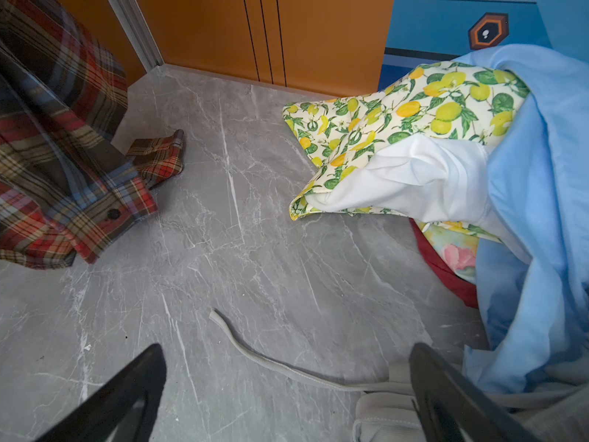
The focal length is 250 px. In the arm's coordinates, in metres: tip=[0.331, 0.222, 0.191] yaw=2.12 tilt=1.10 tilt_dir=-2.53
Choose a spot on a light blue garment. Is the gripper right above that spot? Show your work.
Light blue garment: pixel (554, 172)
Where the gripper would land: (308, 386)
Offset right in the image ≈ 0.231 m
Offset up in the image ≈ 0.139 m
Image right, in the arm's axes = (cos(yaw), sin(yaw)) = (cos(2.12), sin(2.12)) = (-0.522, 0.853)
Image up, in the arm's axes = (-sin(yaw), cos(yaw)) = (-0.853, -0.522)
Move = offset right × image right + offset up × image up = 0.231 × (-0.522, 0.853) + 0.139 × (-0.853, -0.522) = (-0.239, 0.124) m
Target = tip + move = (0.331, 0.222) + (-0.239, 0.124) = (0.092, 0.346) m
Length of the move = √((-0.239)² + 0.124²) = 0.269 m
Lined up (within 0.02 m)? 0.269 ≥ 0.02, so no
